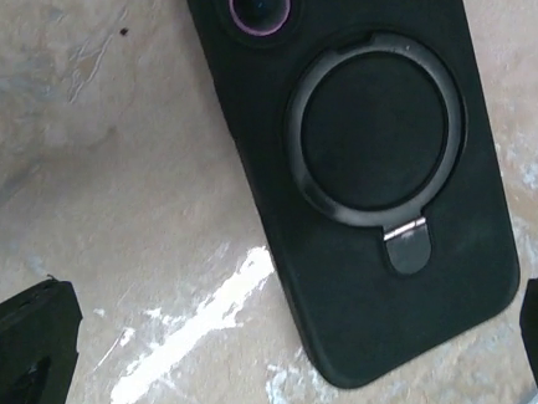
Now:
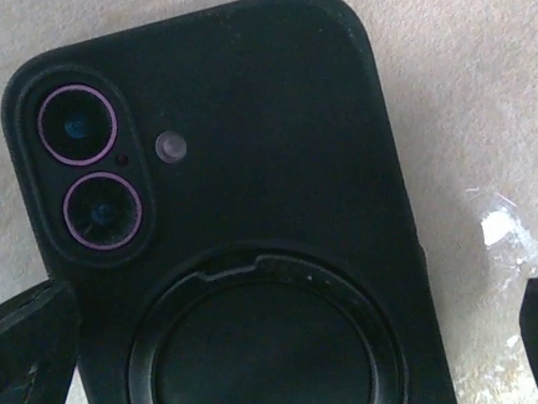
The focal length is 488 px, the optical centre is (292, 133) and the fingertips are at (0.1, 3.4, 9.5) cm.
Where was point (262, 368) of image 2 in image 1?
[376, 120]
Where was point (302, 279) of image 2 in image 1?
[401, 50]
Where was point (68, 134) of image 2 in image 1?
out of view
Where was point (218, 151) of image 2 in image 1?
out of view
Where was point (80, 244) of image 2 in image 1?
[242, 31]
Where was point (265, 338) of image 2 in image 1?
[377, 97]
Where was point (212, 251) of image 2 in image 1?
[341, 32]
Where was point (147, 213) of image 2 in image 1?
[296, 3]
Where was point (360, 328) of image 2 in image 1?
[439, 87]
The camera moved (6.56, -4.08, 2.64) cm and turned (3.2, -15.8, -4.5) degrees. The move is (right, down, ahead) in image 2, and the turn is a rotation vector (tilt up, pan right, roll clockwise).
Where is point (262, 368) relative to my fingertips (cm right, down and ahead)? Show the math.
In image 1: (376, 120)
Lens distortion: small
With the camera's turn undone = (376, 120) rotated by (-3.2, 15.8, 4.5) degrees = (525, 160)
Disparity in x = 525 − 262 = 263 px
Pixels from centre = 525 − 292 = 233 px
Depth = (focal length × move right − pixels from centre × move ahead) ÷ disparity = (488 × 6.56 − 233 × 2.64) ÷ 263 = (3201.28 − 615.12) ÷ 263 = 2586.16 ÷ 263 = 9.8 cm
Right of the camera = (x − centre x) × depth ÷ focal length = (262 − 292) × 9.8 ÷ 488 = -0.6 cm
Down from the camera = (y − centre y) × depth ÷ focal length = (368 − 133) × 9.8 ÷ 488 = 4.7 cm
From the fingertips = (right, down, depth) − fingertips = (-0.6, 4.7, 9.8) − (0.1, 3.4, 9.5) = (-0.7, 1.3, 0.3) cm
Is that point where the fingertips would close? maybe
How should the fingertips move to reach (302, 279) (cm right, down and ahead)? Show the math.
In image 1: (401, 50)
Lens distortion: small
With the camera's turn undone = (401, 50) rotated by (-3.2, 15.8, 4.5) degrees = (560, 86)
Disparity in x = 560 − 302 = 258 px
Pixels from centre = 560 − 292 = 268 px
Depth = (focal length × move right − pixels from centre × move ahead) ÷ disparity = (488 × 6.56 − 268 × 2.64) ÷ 258 = (3201.28 − 707.52) ÷ 258 = 2493.76 ÷ 258 = 9.7 cm
Right of the camera = (x − centre x) × depth ÷ focal length = (302 − 292) × 9.7 ÷ 488 = 0.2 cm
Down from the camera = (y − centre y) × depth ÷ focal length = (279 − 133) × 9.7 ÷ 488 = 2.9 cm
From the fingertips = (right, down, depth) − fingertips = (0.2, 2.9, 9.7) − (0.1, 3.4, 9.5) = (0.1, -0.5, 0.2) cm
Is that point where the fingertips would close? yes
